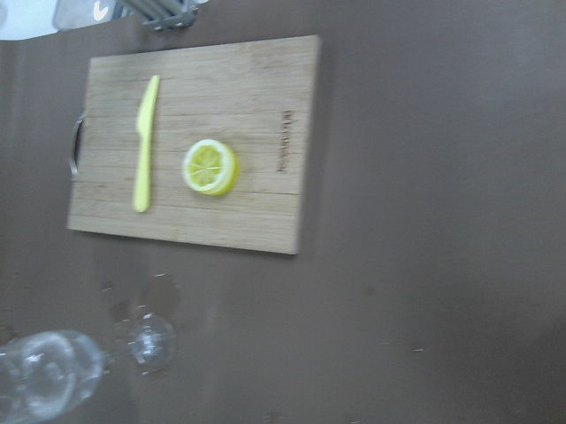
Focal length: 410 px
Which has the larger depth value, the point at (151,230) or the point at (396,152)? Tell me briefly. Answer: The farther one is the point at (151,230).
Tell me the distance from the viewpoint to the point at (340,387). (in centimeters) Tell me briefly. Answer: 41.7 cm or so.
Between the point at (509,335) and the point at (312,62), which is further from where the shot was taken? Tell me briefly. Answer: I think the point at (312,62).
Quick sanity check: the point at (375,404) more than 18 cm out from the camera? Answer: yes
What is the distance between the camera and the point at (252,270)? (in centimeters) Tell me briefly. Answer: 46.6 cm from the camera.
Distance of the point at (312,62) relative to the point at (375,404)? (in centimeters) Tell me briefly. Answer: It comes to 36.0 cm.
